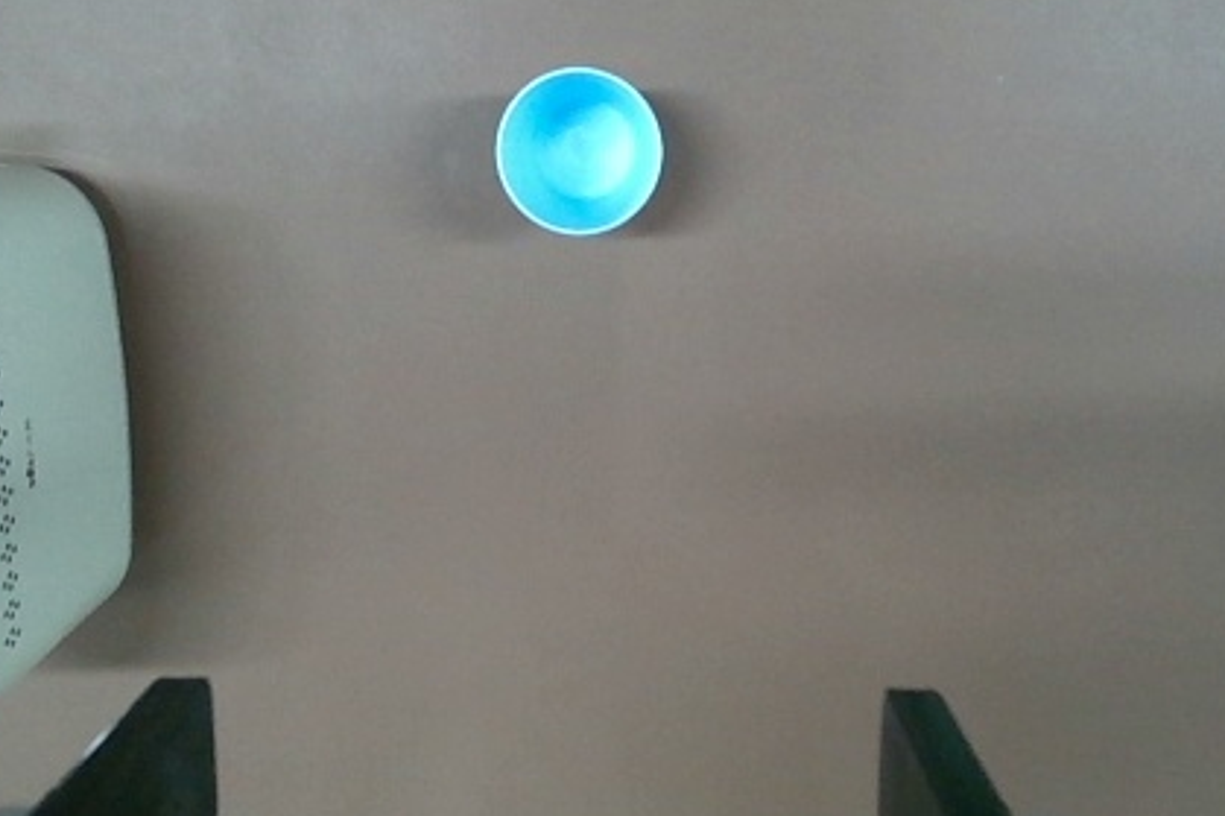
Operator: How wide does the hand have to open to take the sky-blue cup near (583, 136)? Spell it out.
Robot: eighty-one millimetres
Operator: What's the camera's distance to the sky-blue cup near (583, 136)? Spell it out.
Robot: five hundred ninety-four millimetres
